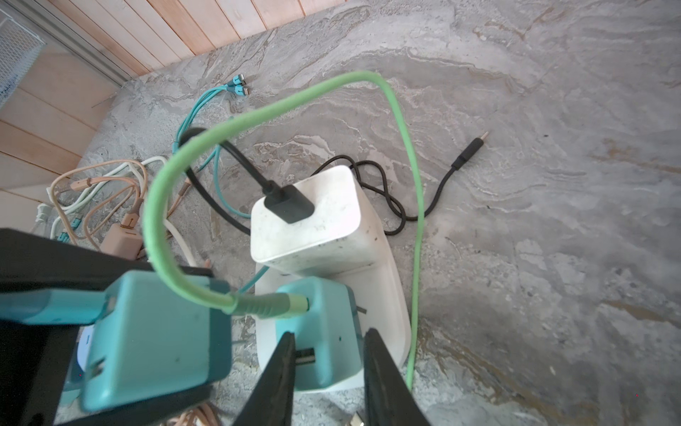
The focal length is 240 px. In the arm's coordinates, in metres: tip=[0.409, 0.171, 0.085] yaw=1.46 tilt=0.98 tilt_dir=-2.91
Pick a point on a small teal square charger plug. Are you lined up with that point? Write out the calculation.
Small teal square charger plug: pixel (331, 325)
Where the gripper would land if it went straight down: (321, 344)
Error right in the picture ≈ 0.005 m
Error up in the picture ≈ 0.007 m
Picture right, in the arm's axes = (cos(yaw), sin(yaw)) = (cos(1.46), sin(1.46)) = (0.111, 0.994)
Picture up, in the arm's axes = (-sin(yaw), cos(yaw)) = (-0.994, 0.111)
Move = error right × picture right + error up × picture up = 0.005 × (0.111, 0.994) + 0.007 × (-0.994, 0.111) = (-0.006, 0.006) m
Goal = tip + move = (0.409, 0.171) + (-0.006, 0.006) = (0.403, 0.177) m
Distance to move = √((-0.006)² + 0.006²) = 0.008 m
Lined up (within 0.02 m)? 0.008 < 0.02, so yes
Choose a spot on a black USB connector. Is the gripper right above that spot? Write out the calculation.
Black USB connector: pixel (291, 207)
Where the gripper would land if it went straight down: (321, 344)
Error right in the picture ≈ -0.003 m
Error up in the picture ≈ 0.047 m
Picture right, in the arm's axes = (cos(yaw), sin(yaw)) = (cos(1.46), sin(1.46)) = (0.111, 0.994)
Picture up, in the arm's axes = (-sin(yaw), cos(yaw)) = (-0.994, 0.111)
Move = error right × picture right + error up × picture up = -0.003 × (0.111, 0.994) + 0.047 × (-0.994, 0.111) = (-0.047, 0.002) m
Goal = tip + move = (0.409, 0.171) + (-0.047, 0.002) = (0.362, 0.173) m
Distance to move = √((-0.047)² + 0.002²) = 0.047 m
Lined up (within 0.02 m)? 0.047 ≥ 0.02, so no
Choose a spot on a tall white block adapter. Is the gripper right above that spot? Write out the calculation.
Tall white block adapter: pixel (313, 239)
Where the gripper would land if it went straight down: (321, 344)
Error right in the picture ≈ 0.002 m
Error up in the picture ≈ 0.036 m
Picture right, in the arm's axes = (cos(yaw), sin(yaw)) = (cos(1.46), sin(1.46)) = (0.111, 0.994)
Picture up, in the arm's axes = (-sin(yaw), cos(yaw)) = (-0.994, 0.111)
Move = error right × picture right + error up × picture up = 0.002 × (0.111, 0.994) + 0.036 × (-0.994, 0.111) = (-0.036, 0.006) m
Goal = tip + move = (0.409, 0.171) + (-0.036, 0.006) = (0.373, 0.177) m
Distance to move = √((-0.036)² + 0.006²) = 0.036 m
Lined up (within 0.02 m)? 0.036 ≥ 0.02, so no
